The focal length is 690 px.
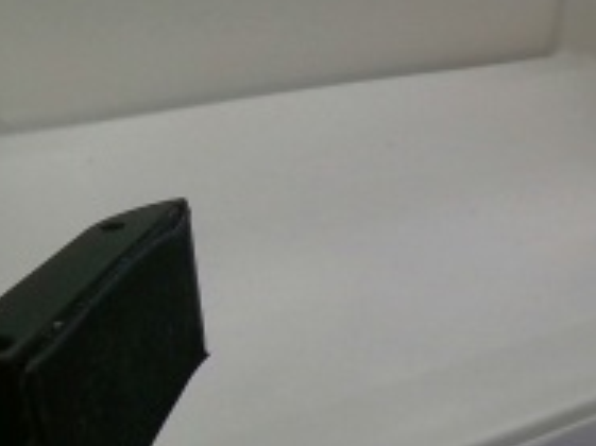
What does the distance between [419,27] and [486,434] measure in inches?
8.05

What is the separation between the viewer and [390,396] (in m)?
0.186

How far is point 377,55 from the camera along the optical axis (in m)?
0.303

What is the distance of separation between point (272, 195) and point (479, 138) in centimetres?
8.7

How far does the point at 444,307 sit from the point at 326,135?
3.84 inches

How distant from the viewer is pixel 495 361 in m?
0.191

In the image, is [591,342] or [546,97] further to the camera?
[546,97]

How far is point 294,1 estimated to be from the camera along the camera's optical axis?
282mm

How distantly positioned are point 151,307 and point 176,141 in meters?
0.193

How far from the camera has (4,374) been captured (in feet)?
0.222

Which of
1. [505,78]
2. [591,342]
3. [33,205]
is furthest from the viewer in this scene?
[505,78]

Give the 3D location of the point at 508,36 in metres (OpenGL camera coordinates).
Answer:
(0.099, 0.089, -0.315)

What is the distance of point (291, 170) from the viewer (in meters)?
0.261

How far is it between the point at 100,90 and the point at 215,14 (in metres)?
0.052

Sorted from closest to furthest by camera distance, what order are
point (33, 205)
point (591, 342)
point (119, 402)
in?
point (119, 402), point (591, 342), point (33, 205)

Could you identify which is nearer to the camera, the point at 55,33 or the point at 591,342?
the point at 591,342

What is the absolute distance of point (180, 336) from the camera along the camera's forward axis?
96mm

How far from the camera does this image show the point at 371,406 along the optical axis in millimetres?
184

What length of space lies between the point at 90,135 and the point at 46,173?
0.085 ft

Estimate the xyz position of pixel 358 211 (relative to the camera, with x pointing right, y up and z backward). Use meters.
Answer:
(0.022, 0.004, -0.242)

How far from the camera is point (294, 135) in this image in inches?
10.94

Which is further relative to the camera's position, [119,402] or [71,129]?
[71,129]

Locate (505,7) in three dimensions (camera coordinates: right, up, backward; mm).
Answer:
(95, 100, -307)
